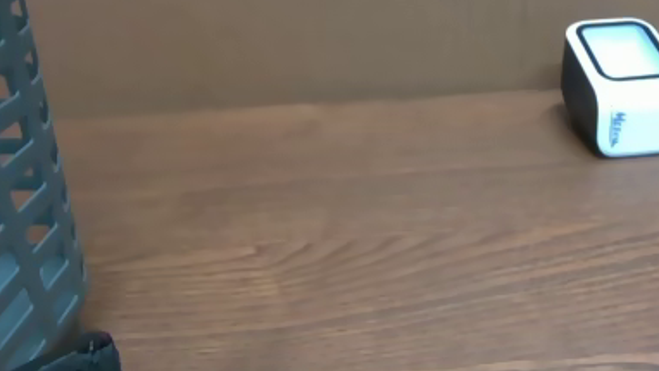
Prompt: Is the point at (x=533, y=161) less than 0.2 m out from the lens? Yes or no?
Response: No

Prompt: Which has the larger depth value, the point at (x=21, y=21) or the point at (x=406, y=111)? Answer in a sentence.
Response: Of the two, the point at (x=21, y=21) and the point at (x=406, y=111), the farther is the point at (x=406, y=111).

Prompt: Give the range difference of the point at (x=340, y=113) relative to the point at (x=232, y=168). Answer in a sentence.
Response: Seen from the camera, the point at (x=340, y=113) lies further off than the point at (x=232, y=168) by about 0.082 m.

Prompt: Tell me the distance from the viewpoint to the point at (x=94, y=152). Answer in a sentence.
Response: Along the camera's viewing axis, the point at (x=94, y=152) is 0.577 m out.

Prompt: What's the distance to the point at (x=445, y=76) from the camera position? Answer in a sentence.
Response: From where the picture was taken, the point at (x=445, y=76) is about 0.616 m away.

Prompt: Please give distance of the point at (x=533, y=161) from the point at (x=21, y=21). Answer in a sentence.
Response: The real-world distance between the point at (x=533, y=161) and the point at (x=21, y=21) is approximately 0.384 m.

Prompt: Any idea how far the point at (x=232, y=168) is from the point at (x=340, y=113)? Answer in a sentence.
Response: The vector from the point at (x=232, y=168) to the point at (x=340, y=113) has a length of 0.143 m.

